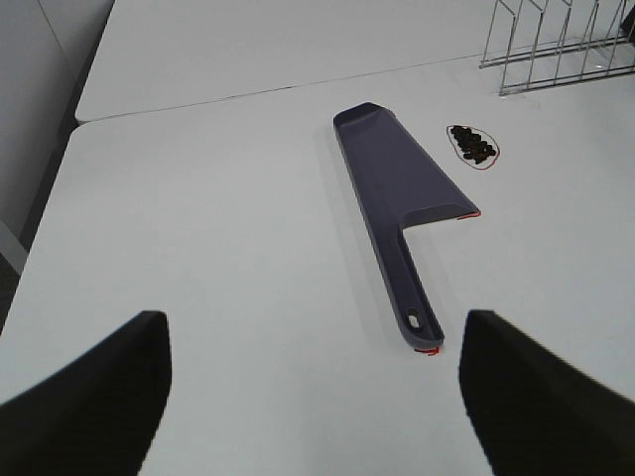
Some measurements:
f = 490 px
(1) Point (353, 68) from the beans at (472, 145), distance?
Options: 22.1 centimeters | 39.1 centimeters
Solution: 22.1 centimeters
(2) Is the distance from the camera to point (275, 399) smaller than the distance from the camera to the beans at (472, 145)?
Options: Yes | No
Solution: Yes
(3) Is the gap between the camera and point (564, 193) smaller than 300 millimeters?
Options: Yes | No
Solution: No
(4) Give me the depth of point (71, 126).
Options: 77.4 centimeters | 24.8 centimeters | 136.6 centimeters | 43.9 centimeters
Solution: 77.4 centimeters
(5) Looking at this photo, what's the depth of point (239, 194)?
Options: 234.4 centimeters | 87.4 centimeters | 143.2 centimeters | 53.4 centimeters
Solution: 53.4 centimeters
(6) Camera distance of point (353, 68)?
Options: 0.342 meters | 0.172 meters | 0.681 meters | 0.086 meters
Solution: 0.681 meters
